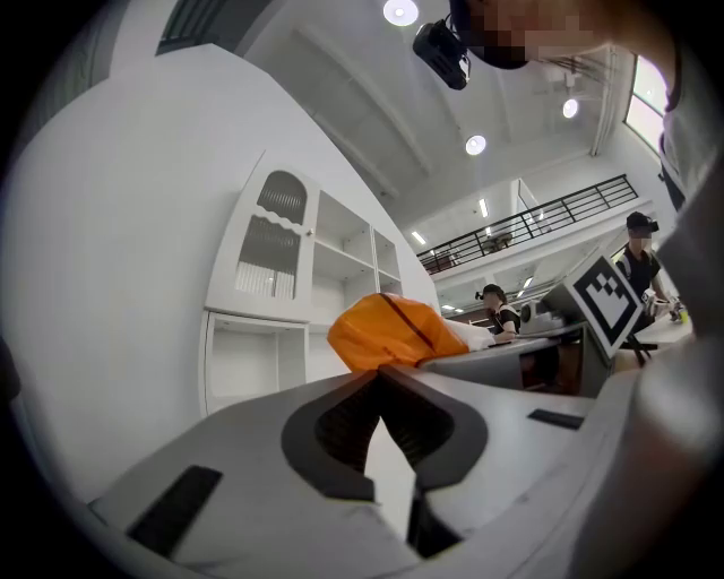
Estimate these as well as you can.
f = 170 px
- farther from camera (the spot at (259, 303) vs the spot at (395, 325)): The spot at (259, 303).
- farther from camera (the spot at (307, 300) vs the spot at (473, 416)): The spot at (307, 300).
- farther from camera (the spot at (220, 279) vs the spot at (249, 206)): The spot at (249, 206).
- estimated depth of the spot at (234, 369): 18.9 in.
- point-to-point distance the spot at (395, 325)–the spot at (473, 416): 3.9 in.
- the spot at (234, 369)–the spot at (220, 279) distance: 13.6 in.
